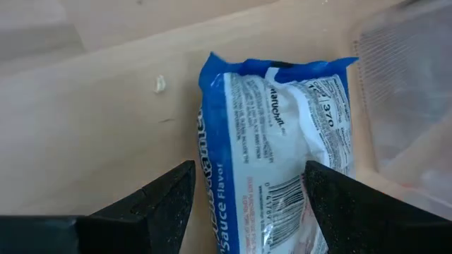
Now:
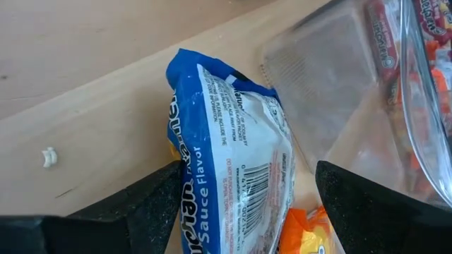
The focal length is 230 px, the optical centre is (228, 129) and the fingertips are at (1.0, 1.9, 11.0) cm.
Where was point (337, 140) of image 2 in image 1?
[412, 144]
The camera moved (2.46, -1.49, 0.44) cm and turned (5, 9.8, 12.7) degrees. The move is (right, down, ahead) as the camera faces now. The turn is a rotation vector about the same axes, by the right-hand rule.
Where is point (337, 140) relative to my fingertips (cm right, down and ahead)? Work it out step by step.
Same point in image 1: (412, 144)
Lens distortion: small, but there's too little parallax to triangulate reliably
Estimated depth: about 25.6 cm
Right of the camera: about 12.3 cm
Down from the camera: about 1.2 cm
From the fingertips = (right, down, depth) - fingertips = (12.3, 1.2, 25.6) - (1.0, 1.9, 11.0) = (11.3, -0.7, 14.6) cm
Would the fingertips close on that exact spot? no
